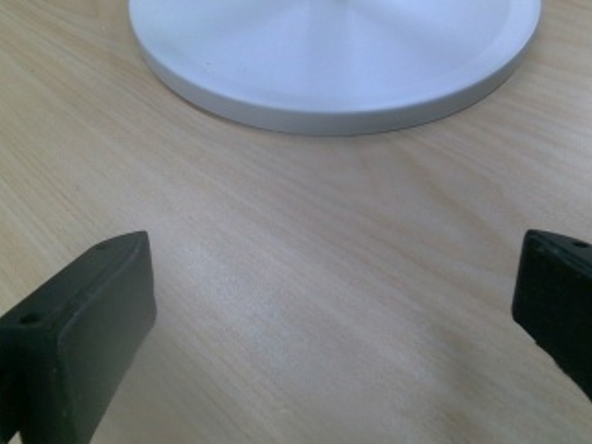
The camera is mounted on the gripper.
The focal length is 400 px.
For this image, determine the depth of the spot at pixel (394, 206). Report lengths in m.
0.14 m.

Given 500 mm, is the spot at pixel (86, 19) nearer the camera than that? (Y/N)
Y.

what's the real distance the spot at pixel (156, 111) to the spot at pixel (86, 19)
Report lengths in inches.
4 in.

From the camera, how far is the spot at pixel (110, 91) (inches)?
7 in.

